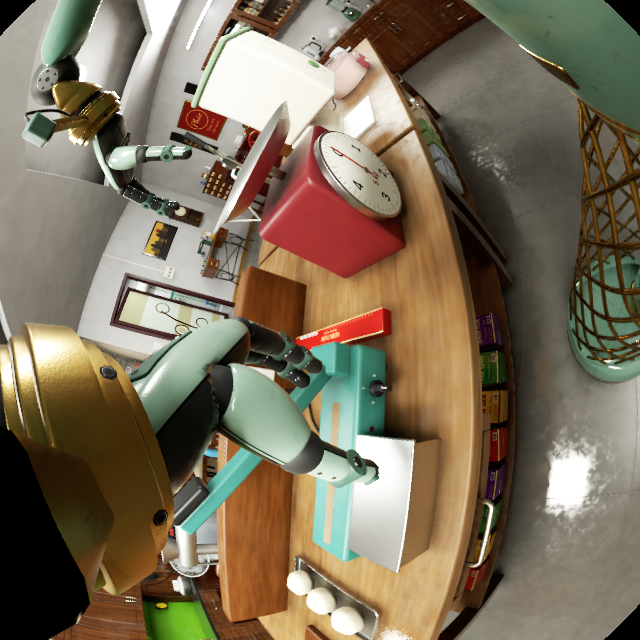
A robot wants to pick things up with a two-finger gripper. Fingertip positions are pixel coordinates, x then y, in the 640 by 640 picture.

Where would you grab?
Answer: [[342, 603], [362, 634]]

